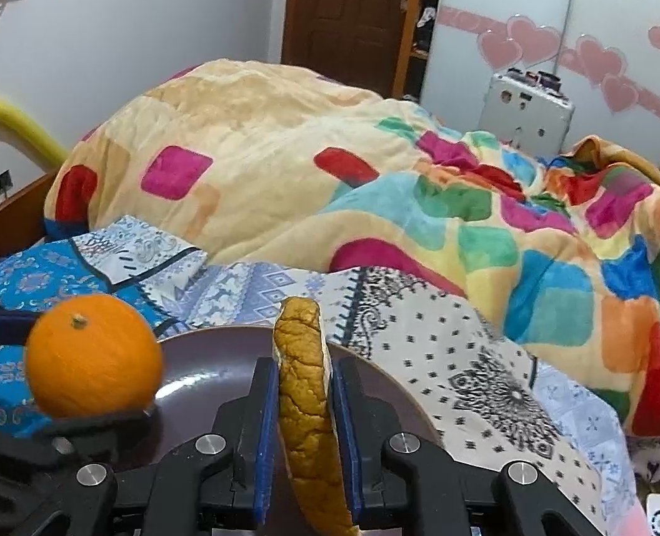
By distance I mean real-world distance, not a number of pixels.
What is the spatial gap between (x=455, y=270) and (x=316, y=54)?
240.3 cm

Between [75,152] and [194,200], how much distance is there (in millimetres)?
322

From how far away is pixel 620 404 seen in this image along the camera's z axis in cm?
32.7

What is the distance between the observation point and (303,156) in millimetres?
506

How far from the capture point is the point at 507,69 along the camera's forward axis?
1.383 meters

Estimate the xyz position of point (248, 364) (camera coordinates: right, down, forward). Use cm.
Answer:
(-4.7, 5.6, 21.7)

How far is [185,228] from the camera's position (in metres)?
0.429

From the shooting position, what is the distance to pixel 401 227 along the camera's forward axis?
0.400 meters

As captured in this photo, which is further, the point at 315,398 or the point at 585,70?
the point at 585,70

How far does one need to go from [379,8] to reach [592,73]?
1.333m

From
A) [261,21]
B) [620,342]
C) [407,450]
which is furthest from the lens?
[261,21]

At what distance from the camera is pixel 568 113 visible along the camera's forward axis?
1209 millimetres

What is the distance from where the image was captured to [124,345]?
138mm

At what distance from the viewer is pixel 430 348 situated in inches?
12.13

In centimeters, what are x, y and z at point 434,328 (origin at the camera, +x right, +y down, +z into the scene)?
(9.0, 5.2, 32.3)

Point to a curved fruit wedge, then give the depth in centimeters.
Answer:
(305,400), 11.1 centimeters

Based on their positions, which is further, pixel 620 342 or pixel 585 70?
pixel 585 70

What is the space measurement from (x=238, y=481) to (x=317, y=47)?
2.697m
